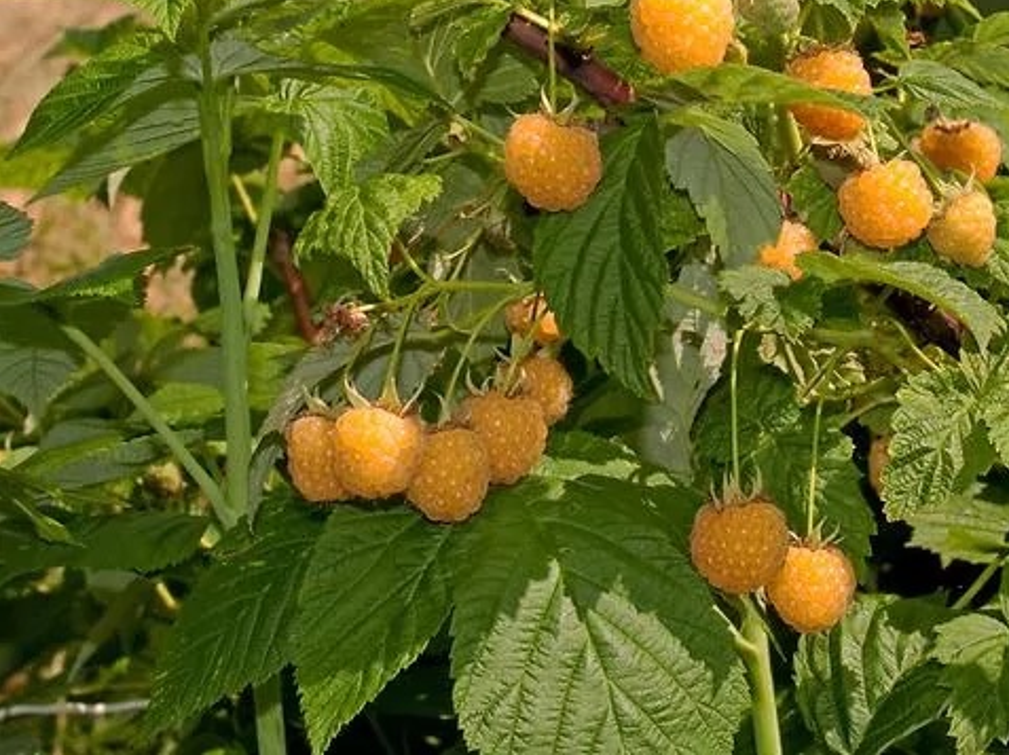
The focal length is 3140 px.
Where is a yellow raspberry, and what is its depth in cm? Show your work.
Pixel: (682, 22)
Edge pixels: (635, 41), (728, 3)
Span in the image = √((728 - 635)² + (41 - 3)²) = 100 px
True span ≈ 1.9 cm
Distance from the camera = focal length · true span / span in the image = 3140 · 1.9 / 100 = 59.7 cm
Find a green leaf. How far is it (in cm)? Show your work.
Pixel: (612, 259)
Edge pixels: (603, 366), (622, 130)
Span in the image = √((622 - 603)² + (366 - 130)²) = 237 px
True span ≈ 4.8 cm
Distance from the camera = focal length · true span / span in the image = 3140 · 4.8 / 237 = 63.6 cm
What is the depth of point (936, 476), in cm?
63.8
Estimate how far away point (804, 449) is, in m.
0.706
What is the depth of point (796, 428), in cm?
70.8
